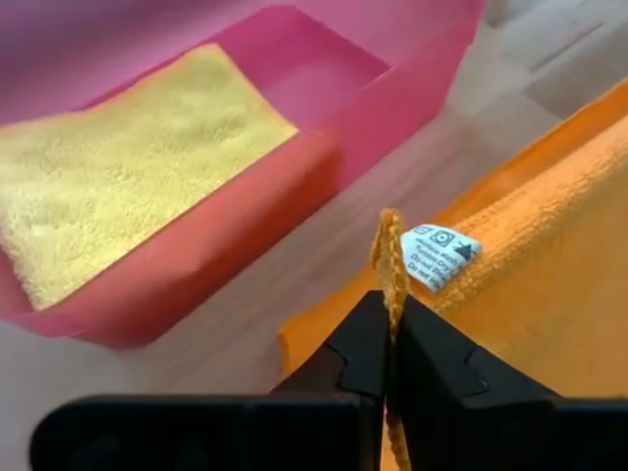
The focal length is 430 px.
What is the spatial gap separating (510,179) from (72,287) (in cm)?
21.6

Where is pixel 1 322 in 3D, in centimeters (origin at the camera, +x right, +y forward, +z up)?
(-14.9, 21.8, -4.2)

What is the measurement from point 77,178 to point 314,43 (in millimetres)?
183

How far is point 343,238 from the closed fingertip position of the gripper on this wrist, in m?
0.118

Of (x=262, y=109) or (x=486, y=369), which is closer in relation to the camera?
(x=486, y=369)

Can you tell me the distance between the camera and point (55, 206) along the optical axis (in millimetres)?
210

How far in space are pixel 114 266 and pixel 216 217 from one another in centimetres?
4.0

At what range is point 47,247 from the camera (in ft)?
0.621

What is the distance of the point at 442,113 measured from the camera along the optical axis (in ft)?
0.876

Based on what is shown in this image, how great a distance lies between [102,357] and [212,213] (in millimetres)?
95

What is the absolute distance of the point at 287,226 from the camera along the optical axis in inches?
8.72

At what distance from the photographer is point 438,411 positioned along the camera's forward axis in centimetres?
6.3

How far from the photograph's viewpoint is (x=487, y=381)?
0.059m

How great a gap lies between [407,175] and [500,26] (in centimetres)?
16.7

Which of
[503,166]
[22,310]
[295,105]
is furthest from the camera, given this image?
[295,105]

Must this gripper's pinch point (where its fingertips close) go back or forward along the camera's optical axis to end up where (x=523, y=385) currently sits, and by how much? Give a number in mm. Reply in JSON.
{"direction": "back", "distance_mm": 50}

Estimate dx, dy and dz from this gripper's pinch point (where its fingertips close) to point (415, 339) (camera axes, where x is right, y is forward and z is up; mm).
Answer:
(-3, -32, 1)

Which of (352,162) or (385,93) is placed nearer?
(385,93)

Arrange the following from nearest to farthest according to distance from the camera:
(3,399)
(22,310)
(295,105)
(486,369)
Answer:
1. (486,369)
2. (22,310)
3. (3,399)
4. (295,105)

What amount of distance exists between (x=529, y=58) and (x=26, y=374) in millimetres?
352

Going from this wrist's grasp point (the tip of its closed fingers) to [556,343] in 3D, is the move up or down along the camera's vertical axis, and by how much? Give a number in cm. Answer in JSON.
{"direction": "down", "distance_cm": 2.8}

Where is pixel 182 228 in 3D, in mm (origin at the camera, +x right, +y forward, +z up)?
(-47, 159, 3)

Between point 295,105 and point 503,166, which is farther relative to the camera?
point 295,105

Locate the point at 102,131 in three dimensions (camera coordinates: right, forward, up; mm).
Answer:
(-118, 250, 58)

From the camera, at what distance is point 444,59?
219 mm

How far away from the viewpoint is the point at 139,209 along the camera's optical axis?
0.217m

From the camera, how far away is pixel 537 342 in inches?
6.93
